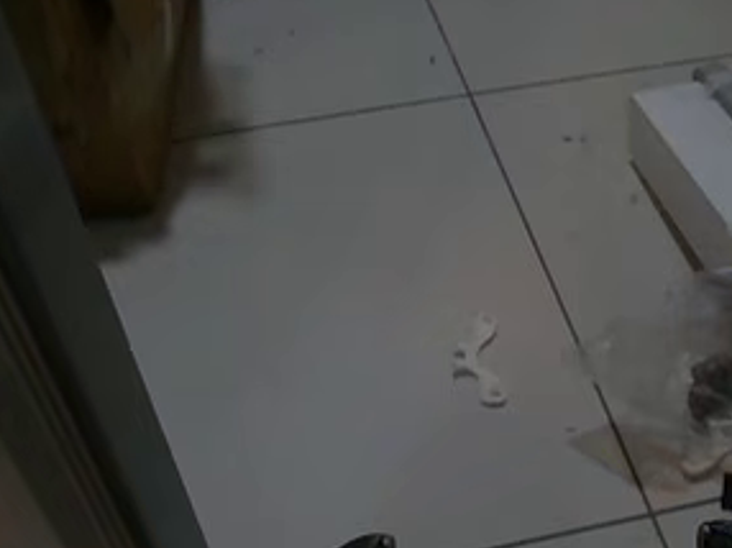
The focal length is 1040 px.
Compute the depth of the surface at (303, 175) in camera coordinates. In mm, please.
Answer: 1054 mm.
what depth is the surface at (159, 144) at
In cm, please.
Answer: 105.3 cm.
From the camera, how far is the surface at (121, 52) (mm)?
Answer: 948 mm.
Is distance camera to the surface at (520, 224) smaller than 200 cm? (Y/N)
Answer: Y.
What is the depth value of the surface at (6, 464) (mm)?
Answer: 409 mm.
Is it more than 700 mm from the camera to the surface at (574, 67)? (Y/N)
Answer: Y.
